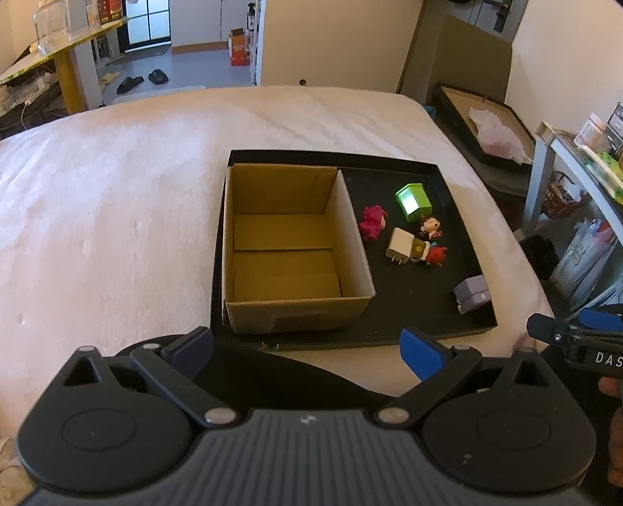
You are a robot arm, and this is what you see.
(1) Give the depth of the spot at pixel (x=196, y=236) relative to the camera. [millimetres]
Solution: 412 mm
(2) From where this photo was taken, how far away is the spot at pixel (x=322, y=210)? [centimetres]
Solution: 44.9 cm
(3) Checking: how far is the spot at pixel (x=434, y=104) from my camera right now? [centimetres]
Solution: 82.1 cm
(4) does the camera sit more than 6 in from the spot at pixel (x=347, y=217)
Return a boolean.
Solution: True
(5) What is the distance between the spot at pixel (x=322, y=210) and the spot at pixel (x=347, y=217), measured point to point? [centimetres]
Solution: 9.8 cm
